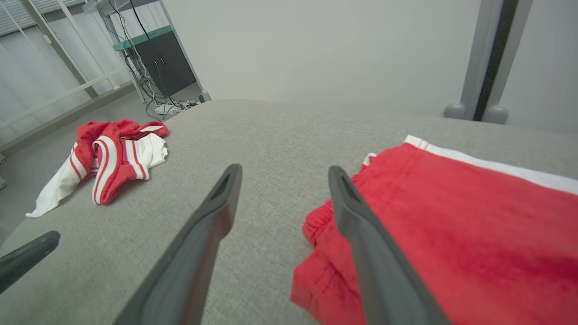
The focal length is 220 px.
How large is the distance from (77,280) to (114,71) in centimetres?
290.3

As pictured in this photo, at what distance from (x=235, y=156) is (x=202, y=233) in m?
0.230

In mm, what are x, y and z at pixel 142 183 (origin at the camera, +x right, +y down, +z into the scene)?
(-197, 31, 298)

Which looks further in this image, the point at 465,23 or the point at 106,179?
the point at 465,23

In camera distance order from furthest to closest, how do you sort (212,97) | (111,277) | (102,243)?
(212,97) > (102,243) > (111,277)

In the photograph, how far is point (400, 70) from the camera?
1.690ft

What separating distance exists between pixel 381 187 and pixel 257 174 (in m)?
0.138

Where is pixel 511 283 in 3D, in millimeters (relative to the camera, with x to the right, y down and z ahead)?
(108, 60, 100)

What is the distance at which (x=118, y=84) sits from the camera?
2.377m

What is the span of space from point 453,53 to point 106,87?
3020 mm

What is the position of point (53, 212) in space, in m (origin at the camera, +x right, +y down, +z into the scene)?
(-0.346, 0.078, 0.310)

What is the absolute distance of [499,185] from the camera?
13.5 cm

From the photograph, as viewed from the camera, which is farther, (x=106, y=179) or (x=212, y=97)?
(x=212, y=97)

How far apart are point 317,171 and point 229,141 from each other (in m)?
0.159

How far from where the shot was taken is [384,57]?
518mm

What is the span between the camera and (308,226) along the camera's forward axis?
153 millimetres

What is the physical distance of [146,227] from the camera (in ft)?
0.749

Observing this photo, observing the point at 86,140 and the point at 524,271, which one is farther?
the point at 86,140

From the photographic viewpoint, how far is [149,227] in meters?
0.227

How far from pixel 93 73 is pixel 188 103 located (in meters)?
1.348

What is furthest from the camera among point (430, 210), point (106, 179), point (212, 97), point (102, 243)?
point (212, 97)

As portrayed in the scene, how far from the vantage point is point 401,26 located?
46.4 cm

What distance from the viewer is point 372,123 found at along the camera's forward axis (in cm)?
29.7
